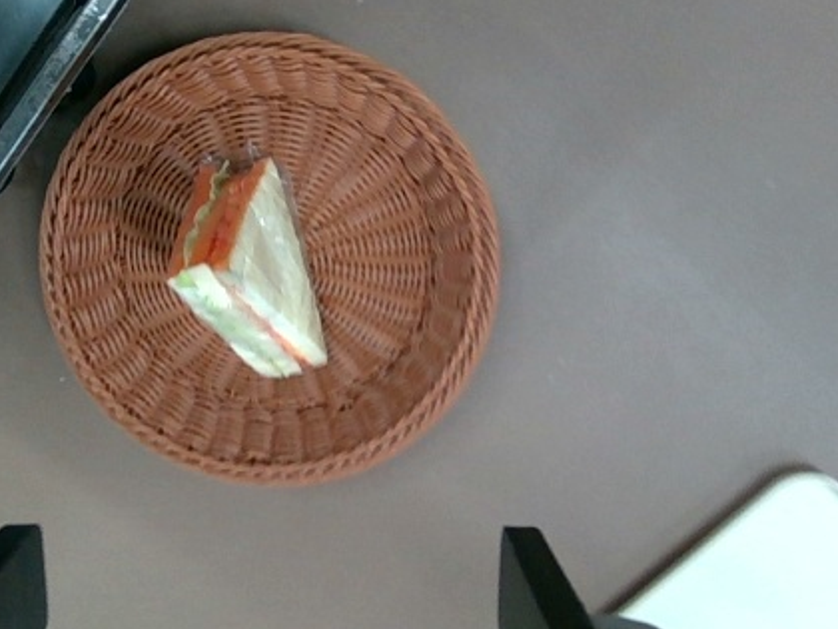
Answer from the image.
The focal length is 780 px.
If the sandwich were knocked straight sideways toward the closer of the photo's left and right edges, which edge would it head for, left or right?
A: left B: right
A
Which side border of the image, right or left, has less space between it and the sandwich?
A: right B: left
B
